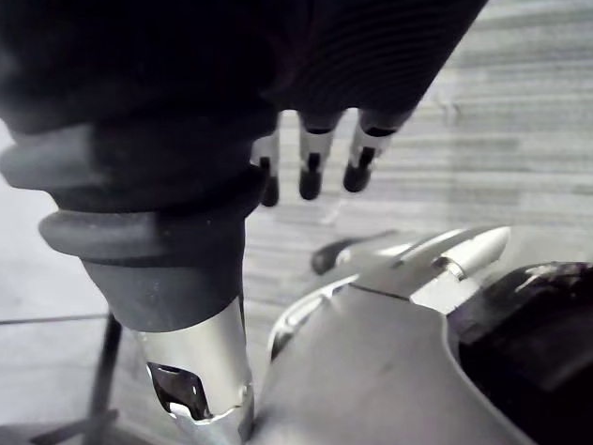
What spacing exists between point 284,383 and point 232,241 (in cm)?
8.8

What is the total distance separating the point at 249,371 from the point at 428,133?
1.940 feet

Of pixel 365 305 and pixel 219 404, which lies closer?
pixel 219 404

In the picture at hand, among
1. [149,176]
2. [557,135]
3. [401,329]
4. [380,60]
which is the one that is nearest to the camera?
[149,176]

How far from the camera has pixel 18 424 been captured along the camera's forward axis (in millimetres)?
525

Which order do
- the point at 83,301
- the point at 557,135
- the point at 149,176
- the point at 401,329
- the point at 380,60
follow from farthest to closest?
the point at 83,301 → the point at 557,135 → the point at 401,329 → the point at 380,60 → the point at 149,176

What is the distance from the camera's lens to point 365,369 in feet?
0.398

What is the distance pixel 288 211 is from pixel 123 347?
0.570 meters

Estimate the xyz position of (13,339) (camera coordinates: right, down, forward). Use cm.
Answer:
(-54.9, 22.7, 51.9)

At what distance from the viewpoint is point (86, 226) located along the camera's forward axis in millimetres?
53

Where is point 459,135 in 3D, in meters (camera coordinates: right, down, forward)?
(0.306, -0.163, 0.551)

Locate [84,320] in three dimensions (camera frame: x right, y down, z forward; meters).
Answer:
(-0.502, 0.233, 0.651)

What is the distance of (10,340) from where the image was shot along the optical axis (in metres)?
0.515

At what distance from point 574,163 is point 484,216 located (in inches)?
6.29

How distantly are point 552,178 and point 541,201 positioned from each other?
4.2cm

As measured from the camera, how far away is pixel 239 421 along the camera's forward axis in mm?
96

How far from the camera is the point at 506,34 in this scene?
1.818ft

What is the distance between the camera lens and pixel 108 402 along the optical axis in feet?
2.332

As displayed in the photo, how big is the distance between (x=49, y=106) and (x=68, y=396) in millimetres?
868

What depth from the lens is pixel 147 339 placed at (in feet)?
0.235

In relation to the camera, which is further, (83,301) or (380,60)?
(83,301)

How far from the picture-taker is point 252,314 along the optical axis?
62.6cm

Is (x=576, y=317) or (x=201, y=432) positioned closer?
(x=201, y=432)
